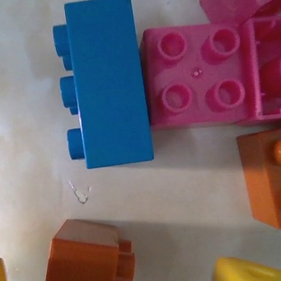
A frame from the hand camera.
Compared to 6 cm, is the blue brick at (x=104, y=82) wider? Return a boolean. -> false
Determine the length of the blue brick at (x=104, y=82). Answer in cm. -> A ruler laid along the blue brick at (x=104, y=82) would read about 4.7 cm.
